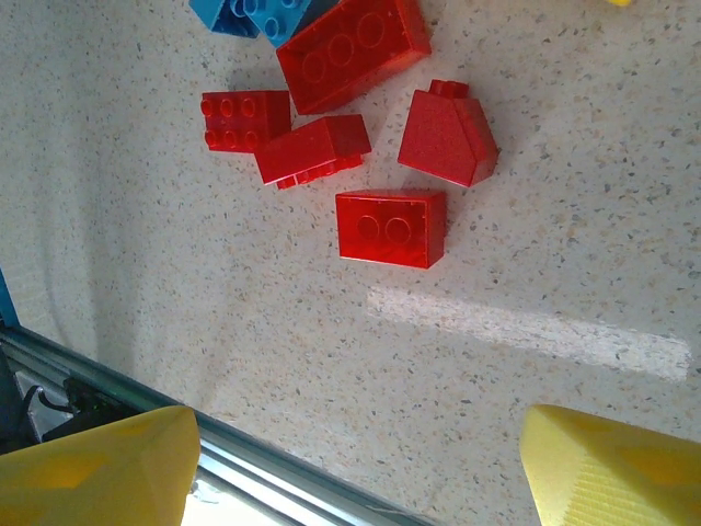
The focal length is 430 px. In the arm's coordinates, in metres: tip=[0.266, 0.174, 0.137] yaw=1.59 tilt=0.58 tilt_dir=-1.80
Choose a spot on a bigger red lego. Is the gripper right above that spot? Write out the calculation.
Bigger red lego: pixel (366, 41)
Spot straight below the gripper: (506, 265)
Offset right in the picture ≈ -0.058 m
Offset up in the picture ≈ 0.094 m
Picture right, in the arm's axes = (cos(yaw), sin(yaw)) = (cos(1.59), sin(1.59)) = (-0.019, 1.000)
Picture up, in the arm's axes = (-sin(yaw), cos(yaw)) = (-1.000, -0.019)
Move = offset right · picture right + offset up · picture up = -0.058 · (-0.019, 1.000) + 0.094 · (-1.000, -0.019) = (-0.093, -0.060) m
Target = tip + move = (0.266, 0.174) + (-0.093, -0.060) = (0.173, 0.114) m
Distance to move = √((-0.093)² + (-0.060)²) = 0.111 m
Lined up (within 0.02 m)? 0.111 ≥ 0.02, so no
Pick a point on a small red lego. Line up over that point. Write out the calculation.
Small red lego: pixel (449, 143)
Spot straight below the gripper: (506, 265)
Offset right in the picture ≈ -0.018 m
Offset up in the picture ≈ 0.054 m
Picture right, in the arm's axes = (cos(yaw), sin(yaw)) = (cos(1.59), sin(1.59)) = (-0.019, 1.000)
Picture up, in the arm's axes = (-sin(yaw), cos(yaw)) = (-1.000, -0.019)
Move = offset right · picture right + offset up · picture up = -0.018 · (-0.019, 1.000) + 0.054 · (-1.000, -0.019) = (-0.054, -0.019) m
Target = tip + move = (0.266, 0.174) + (-0.054, -0.019) = (0.212, 0.155) m
Distance to move = √((-0.054)² + (-0.019)²) = 0.057 m
Lined up before moving (within 0.02 m)? 0.057 ≥ 0.02, so no
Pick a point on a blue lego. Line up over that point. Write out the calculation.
Blue lego: pixel (225, 21)
Spot straight below the gripper: (506, 265)
Offset right in the picture ≈ -0.138 m
Offset up in the picture ≈ 0.112 m
Picture right, in the arm's axes = (cos(yaw), sin(yaw)) = (cos(1.59), sin(1.59)) = (-0.019, 1.000)
Picture up, in the arm's axes = (-sin(yaw), cos(yaw)) = (-1.000, -0.019)
Move = offset right · picture right + offset up · picture up = -0.138 · (-0.019, 1.000) + 0.112 · (-1.000, -0.019) = (-0.109, -0.140) m
Target = tip + move = (0.266, 0.174) + (-0.109, -0.140) = (0.157, 0.034) m
Distance to move = √((-0.109)² + (-0.140)²) = 0.177 m
Lined up before moving (within 0.02 m)? 0.177 ≥ 0.02, so no
